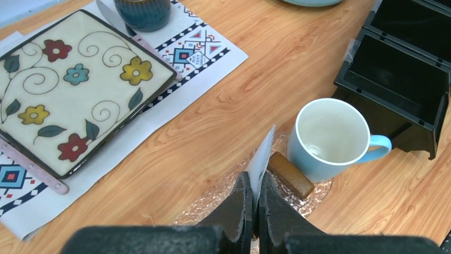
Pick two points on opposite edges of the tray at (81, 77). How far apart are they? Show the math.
True span ≈ 21.4 cm
Edge pixels: (8, 141), (124, 35)
Apparent span = sqrt((124 - 8)^2 + (141 - 35)^2) = 157 px
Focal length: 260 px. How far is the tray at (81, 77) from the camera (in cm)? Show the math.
Depth = focal length * true span / apparent span = 260 * 21.4 / 157 = 35.4 cm
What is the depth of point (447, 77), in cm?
37.7
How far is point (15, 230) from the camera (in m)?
0.302
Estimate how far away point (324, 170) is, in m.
0.279
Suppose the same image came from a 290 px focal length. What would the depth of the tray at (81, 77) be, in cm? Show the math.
Depth = focal length * true span / apparent span = 290 * 21.4 / 157 = 39.5 cm
